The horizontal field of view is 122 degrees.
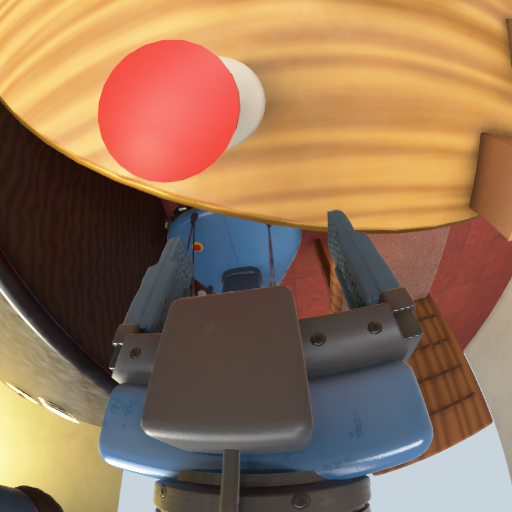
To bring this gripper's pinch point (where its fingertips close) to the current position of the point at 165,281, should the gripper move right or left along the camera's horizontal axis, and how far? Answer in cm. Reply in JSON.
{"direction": "left", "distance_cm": 4.7}

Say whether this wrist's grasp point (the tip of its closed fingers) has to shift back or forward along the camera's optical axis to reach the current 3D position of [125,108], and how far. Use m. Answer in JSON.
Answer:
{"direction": "back", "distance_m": 0.107}

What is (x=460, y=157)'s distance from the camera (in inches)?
9.40

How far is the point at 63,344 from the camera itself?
1.274 feet

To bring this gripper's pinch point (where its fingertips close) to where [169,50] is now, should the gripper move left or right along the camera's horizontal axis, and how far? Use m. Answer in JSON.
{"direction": "left", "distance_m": 0.023}

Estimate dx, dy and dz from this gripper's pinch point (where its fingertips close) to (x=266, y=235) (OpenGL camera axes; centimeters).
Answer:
(4.1, 7.1, -79.1)

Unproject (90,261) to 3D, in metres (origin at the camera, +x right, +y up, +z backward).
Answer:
(-0.482, -0.016, -0.589)

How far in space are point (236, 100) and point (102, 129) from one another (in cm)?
4.2

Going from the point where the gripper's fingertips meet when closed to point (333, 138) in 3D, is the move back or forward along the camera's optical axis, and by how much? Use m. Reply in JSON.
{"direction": "forward", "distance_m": 0.084}

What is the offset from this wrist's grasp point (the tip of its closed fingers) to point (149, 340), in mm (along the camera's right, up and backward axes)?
(-38, -40, 82)

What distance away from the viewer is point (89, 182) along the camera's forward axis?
1.982 ft

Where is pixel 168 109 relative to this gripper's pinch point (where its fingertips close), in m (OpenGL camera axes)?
(-0.023, 0.029, 0.106)

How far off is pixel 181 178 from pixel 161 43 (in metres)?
0.042

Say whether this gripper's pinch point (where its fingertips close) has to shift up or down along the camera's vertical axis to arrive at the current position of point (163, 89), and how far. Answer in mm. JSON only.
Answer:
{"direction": "up", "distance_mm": 33}

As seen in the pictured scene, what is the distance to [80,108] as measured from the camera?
20.1 cm

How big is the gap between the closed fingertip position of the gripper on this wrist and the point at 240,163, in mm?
142

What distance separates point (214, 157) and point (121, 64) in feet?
0.136

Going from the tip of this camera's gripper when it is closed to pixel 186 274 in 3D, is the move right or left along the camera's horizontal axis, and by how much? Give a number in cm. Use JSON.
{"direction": "left", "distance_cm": 4.6}

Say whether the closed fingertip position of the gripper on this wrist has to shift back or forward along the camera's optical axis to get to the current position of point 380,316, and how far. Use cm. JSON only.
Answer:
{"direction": "back", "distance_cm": 9.1}

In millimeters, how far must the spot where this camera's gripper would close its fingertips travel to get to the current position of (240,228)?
778
